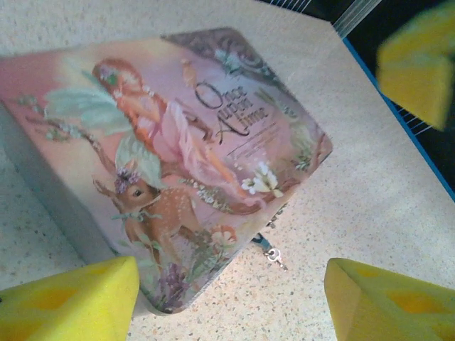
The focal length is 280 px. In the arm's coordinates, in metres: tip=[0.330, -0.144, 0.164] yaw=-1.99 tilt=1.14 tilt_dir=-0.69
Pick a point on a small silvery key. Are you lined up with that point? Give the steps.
Small silvery key: pixel (275, 257)
Where the gripper would land if it went straight down: (166, 299)
Gap right in the picture ≈ 0.142 m
Gap up in the picture ≈ 0.064 m
Picture right, in the arm's axes = (cos(yaw), sin(yaw)) = (cos(-1.99), sin(-1.99)) = (-0.407, -0.913)
Picture up, in the arm's axes = (-sin(yaw), cos(yaw)) = (0.913, -0.407)
Move = gap right × picture right + gap up × picture up = 0.142 × (-0.407, -0.913) + 0.064 × (0.913, -0.407) = (0.001, -0.156) m
Goal = tip + move = (0.330, -0.144) + (0.001, -0.156) = (0.331, -0.300) m
Distance to move = √(0.001² + (-0.156)²) = 0.156 m
Lined up (within 0.02 m)? 0.156 ≥ 0.02, so no
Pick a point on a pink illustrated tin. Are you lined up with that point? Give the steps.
Pink illustrated tin: pixel (178, 142)
Where the gripper would land if it went straight down: (166, 299)
Gap right in the picture ≈ -0.005 m, ignoring height (the point only appears right of the landing spot because of the viewpoint)
Gap up in the picture ≈ 0.101 m
Picture right, in the arm's axes = (cos(yaw), sin(yaw)) = (cos(-1.99), sin(-1.99)) = (-0.407, -0.913)
Picture up, in the arm's axes = (-sin(yaw), cos(yaw)) = (0.913, -0.407)
Move = gap right × picture right + gap up × picture up = -0.005 × (-0.407, -0.913) + 0.101 × (0.913, -0.407) = (0.094, -0.037) m
Goal = tip + move = (0.330, -0.144) + (0.094, -0.037) = (0.424, -0.181) m
Distance to move = √(0.094² + (-0.037)²) = 0.101 m
Lined up (within 0.02 m)? 0.101 ≥ 0.02, so no
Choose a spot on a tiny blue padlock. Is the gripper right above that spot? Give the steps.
Tiny blue padlock: pixel (261, 241)
Where the gripper would land if it went straight down: (166, 299)
Gap right in the picture ≈ 0.123 m
Gap up in the picture ≈ 0.079 m
Picture right, in the arm's axes = (cos(yaw), sin(yaw)) = (cos(-1.99), sin(-1.99)) = (-0.407, -0.913)
Picture up, in the arm's axes = (-sin(yaw), cos(yaw)) = (0.913, -0.407)
Move = gap right × picture right + gap up × picture up = 0.123 × (-0.407, -0.913) + 0.079 × (0.913, -0.407) = (0.022, -0.144) m
Goal = tip + move = (0.330, -0.144) + (0.022, -0.144) = (0.352, -0.288) m
Distance to move = √(0.022² + (-0.144)²) = 0.146 m
Lined up (within 0.02 m)? 0.146 ≥ 0.02, so no
